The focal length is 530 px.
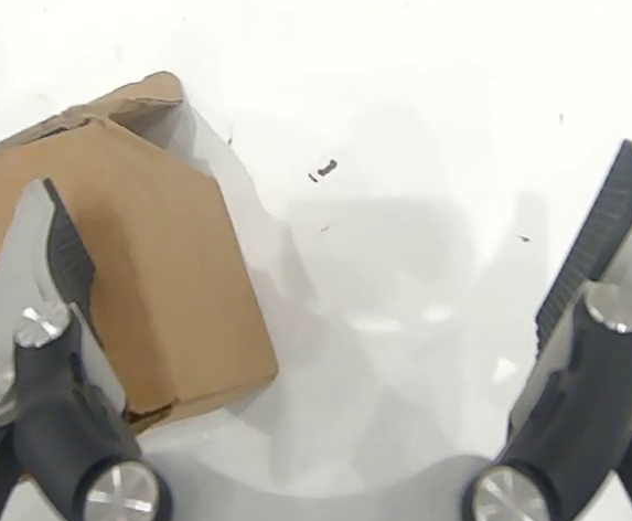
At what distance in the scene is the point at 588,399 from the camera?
7.0cm

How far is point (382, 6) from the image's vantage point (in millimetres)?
208

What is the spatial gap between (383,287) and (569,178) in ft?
0.253

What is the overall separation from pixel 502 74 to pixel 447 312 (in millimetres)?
93

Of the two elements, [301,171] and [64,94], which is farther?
[64,94]

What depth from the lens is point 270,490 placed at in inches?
7.82

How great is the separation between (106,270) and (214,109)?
0.115m

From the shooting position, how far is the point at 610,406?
0.226 ft

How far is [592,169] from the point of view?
0.616 ft

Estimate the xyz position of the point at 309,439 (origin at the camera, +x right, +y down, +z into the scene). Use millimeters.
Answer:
(-1, 60, 198)

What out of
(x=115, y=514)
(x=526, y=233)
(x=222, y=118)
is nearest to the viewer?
(x=115, y=514)

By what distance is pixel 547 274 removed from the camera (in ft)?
0.616

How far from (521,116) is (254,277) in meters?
0.117

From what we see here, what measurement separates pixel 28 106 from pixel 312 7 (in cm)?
14.2

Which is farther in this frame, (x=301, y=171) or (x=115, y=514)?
(x=301, y=171)

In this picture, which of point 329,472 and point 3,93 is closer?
point 329,472

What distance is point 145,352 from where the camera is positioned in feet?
0.398

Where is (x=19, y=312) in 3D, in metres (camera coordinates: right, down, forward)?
(-0.048, 0.009, 0.087)

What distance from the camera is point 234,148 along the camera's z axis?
21.4cm

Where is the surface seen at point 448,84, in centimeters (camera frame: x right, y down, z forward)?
(5.4, -6.9, 20.0)

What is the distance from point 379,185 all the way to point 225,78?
82 millimetres

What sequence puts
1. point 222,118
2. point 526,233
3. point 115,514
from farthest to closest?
point 222,118
point 526,233
point 115,514

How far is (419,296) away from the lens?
195 millimetres
